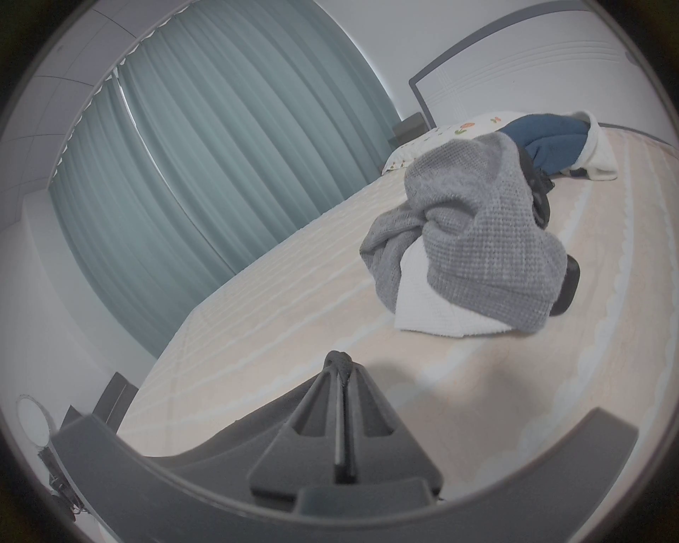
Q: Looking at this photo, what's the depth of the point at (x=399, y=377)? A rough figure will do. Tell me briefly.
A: The point at (x=399, y=377) sits 13 centimetres from the camera.
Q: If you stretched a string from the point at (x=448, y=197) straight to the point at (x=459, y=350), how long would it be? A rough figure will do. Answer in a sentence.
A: The point at (x=459, y=350) lies at a distance from the point at (x=448, y=197) of about 11 centimetres.
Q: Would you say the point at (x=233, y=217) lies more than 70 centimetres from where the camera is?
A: yes
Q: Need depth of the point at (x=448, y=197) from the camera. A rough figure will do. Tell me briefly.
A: The depth of the point at (x=448, y=197) is 12 centimetres.
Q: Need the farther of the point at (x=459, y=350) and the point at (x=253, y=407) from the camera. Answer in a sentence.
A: Between the point at (x=253, y=407) and the point at (x=459, y=350), the one that lies farther from the camera is the point at (x=253, y=407).
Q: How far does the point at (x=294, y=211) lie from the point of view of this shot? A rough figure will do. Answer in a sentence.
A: Along the camera's viewing axis, the point at (x=294, y=211) is 123 centimetres out.
